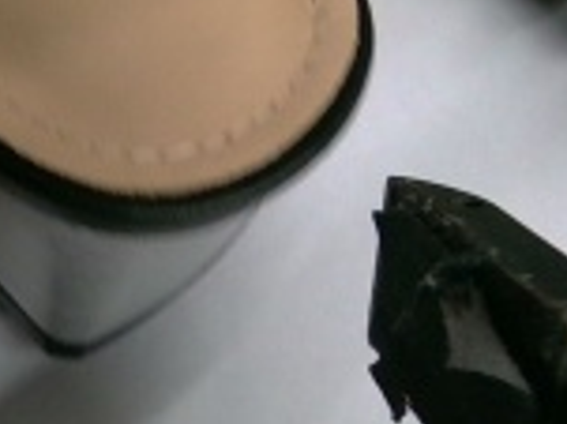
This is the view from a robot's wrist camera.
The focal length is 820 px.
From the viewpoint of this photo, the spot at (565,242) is 0.18m away.
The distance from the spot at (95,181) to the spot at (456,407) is 0.04m.
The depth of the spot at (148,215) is 0.09m.
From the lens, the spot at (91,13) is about 0.09m away.
